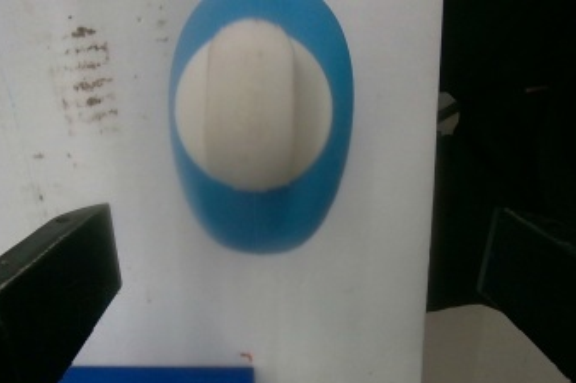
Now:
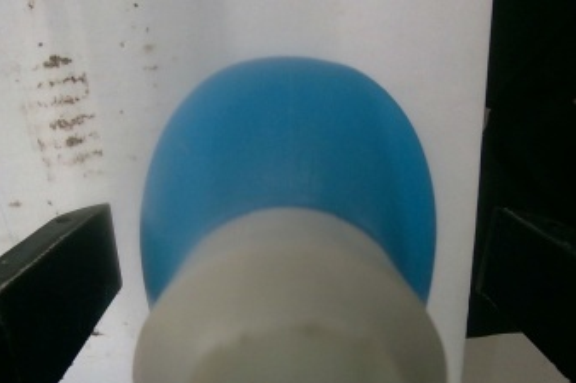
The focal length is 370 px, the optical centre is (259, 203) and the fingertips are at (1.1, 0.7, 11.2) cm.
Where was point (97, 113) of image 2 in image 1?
[115, 77]
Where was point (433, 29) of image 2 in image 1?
[396, 14]
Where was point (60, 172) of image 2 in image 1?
[80, 128]
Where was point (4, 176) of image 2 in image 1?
[30, 130]
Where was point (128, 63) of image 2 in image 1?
[143, 35]
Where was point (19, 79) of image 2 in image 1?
[50, 46]
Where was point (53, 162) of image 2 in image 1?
[74, 119]
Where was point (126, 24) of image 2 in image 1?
[144, 2]
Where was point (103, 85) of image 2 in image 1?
[121, 53]
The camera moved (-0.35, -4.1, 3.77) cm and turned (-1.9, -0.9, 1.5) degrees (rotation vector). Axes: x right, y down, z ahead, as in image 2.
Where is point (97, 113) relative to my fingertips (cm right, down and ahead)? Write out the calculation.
Match in image 1: (115, 77)
Lens distortion: small
With the camera's turn undone = (115, 77) rotated by (1.9, 0.9, -1.5) degrees = (117, 68)
Parallax in y = 68 - 113 = -45 px
Pixels from centre = 68 - 203 = -135 px
Depth = (focal length * move down - pixels from centre * move ahead) / parallax = (370 * (-4.1) - (-135) * 3.77) / (-45) = (-1517 - (-508.95)) / (-45) = -1008.05 / (-45) = 22.4 cm
Right of the camera = (x - centre x) * depth / focal length = (97 - 259) * 22.4 / 370 = -9.8 cm
Down from the camera = (y - centre y) * depth / focal length = (113 - 203) * 22.4 / 370 = -5.4 cm
Offset = (right, down, depth) - fingertips = (-9.8, -5.4, 22.4) - (1.1, 0.7, 11.2) = (-10.9, -6.1, 11.2) cm
Between the fingers? no
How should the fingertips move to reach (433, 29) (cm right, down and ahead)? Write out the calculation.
Match in image 1: (396, 14)
Lens distortion: small
With the camera's turn undone = (396, 14) rotated by (1.9, 0.9, -1.5) degrees = (400, -7)
Parallax in y = -7 - 29 = -36 px
Pixels from centre = -7 - 203 = -210 px
Depth = (focal length * move down - pixels from centre * move ahead) / parallax = (370 * (-4.1) - (-210) * 3.77) / (-36) = (-1517 - (-791.7)) / (-36) = -725.3 / (-36) = 20.1 cm
Right of the camera = (x - centre x) * depth / focal length = (433 - 259) * 20.1 / 370 = 9.5 cm
Down from the camera = (y - centre y) * depth / focal length = (29 - 203) * 20.1 / 370 = -9.5 cm
Offset = (right, down, depth) - fingertips = (9.5, -9.5, 20.1) - (1.1, 0.7, 11.2) = (8.4, -10.2, 8.9) cm
Between the fingers? no
